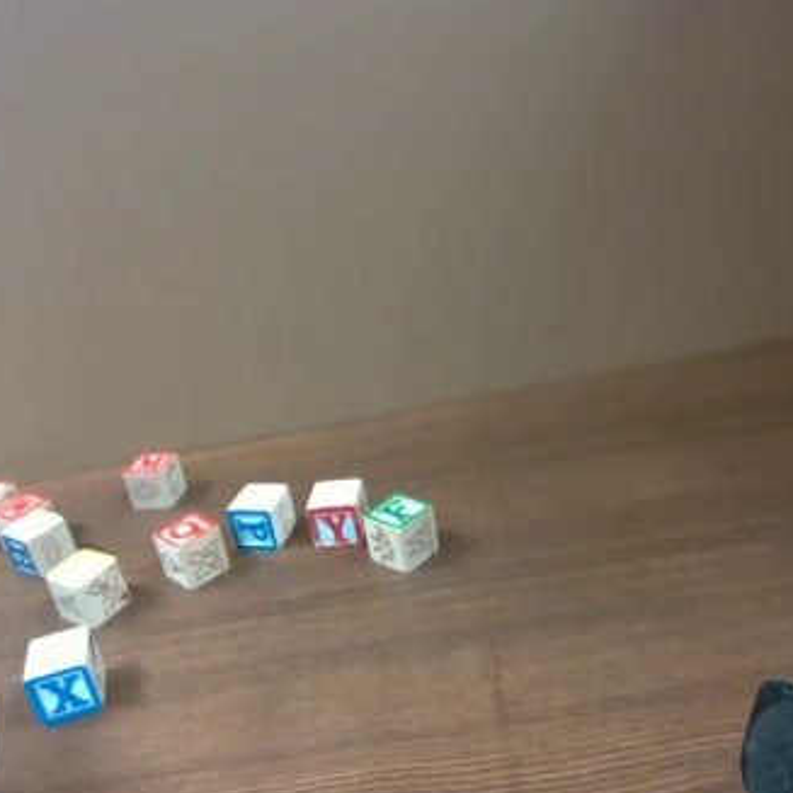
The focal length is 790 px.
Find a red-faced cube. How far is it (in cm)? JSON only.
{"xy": [338, 500], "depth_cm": 46.3}
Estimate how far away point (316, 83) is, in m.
0.53
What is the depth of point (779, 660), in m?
0.34
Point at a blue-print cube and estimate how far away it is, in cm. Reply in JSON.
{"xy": [64, 665], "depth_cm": 36.5}
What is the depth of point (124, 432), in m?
0.63
